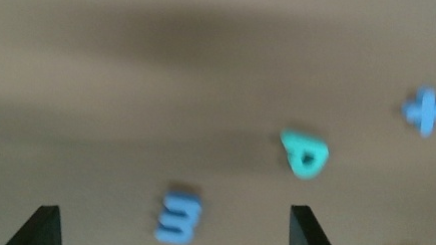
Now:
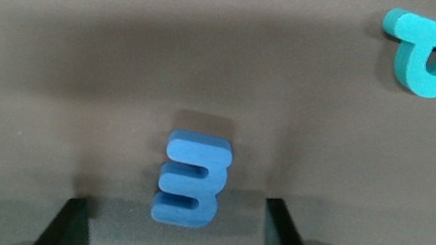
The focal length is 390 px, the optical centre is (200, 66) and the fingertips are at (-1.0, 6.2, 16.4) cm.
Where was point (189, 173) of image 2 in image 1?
[177, 216]
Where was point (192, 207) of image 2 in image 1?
[180, 234]
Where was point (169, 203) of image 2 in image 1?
[166, 231]
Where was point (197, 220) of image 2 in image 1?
[183, 241]
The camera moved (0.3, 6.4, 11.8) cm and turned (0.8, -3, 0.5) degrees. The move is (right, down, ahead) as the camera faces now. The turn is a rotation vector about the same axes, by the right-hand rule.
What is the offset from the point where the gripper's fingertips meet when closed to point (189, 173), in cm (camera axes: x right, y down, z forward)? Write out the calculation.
Match in image 1: (177, 216)
Lens distortion: small
Corrected for the turn = (177, 216) rotated by (-0.8, 3, -0.5) degrees = (199, 222)
Disparity in y = 222 - 173 = 49 px
Pixels from centre = 222 - 66 = 156 px
Depth = (focal length * move down - pixels from centre * move ahead) / disparity = (390 * 6.4 - 156 * 11.8) / 49 = (2496 - 1840.8) / 49 = 655.2 / 49 = 13.4 cm
Right of the camera = (x - centre x) * depth / focal length = (189 - 200) * 13.4 / 390 = -0.4 cm
Down from the camera = (y - centre y) * depth / focal length = (173 - 66) * 13.4 / 390 = 3.7 cm
Offset = (right, down, depth) - fingertips = (-0.4, 3.7, 13.4) - (-1.0, 6.2, 16.4) = (0.6, -2.5, -3.0) cm
Would closing now pinch that exact spot? no
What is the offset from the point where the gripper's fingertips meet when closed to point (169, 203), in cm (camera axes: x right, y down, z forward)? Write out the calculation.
Match in image 1: (166, 231)
Lens distortion: small
Corrected for the turn = (166, 231) rotated by (-0.8, 3, -0.5) degrees = (188, 237)
Disparity in y = 237 - 203 = 34 px
Pixels from centre = 237 - 66 = 171 px
Depth = (focal length * move down - pixels from centre * move ahead) / disparity = (390 * 6.4 - 171 * 11.8) / 34 = (2496 - 2017.8) / 34 = 478.2 / 34 = 14.1 cm
Right of the camera = (x - centre x) * depth / focal length = (169 - 200) * 14.1 / 390 = -1.1 cm
Down from the camera = (y - centre y) * depth / focal length = (203 - 66) * 14.1 / 390 = 5.0 cm
Offset = (right, down, depth) - fingertips = (-1.1, 5.0, 14.1) - (-1.0, 6.2, 16.4) = (-0.1, -1.2, -2.3) cm
Would closing now pinch that exact spot? maybe
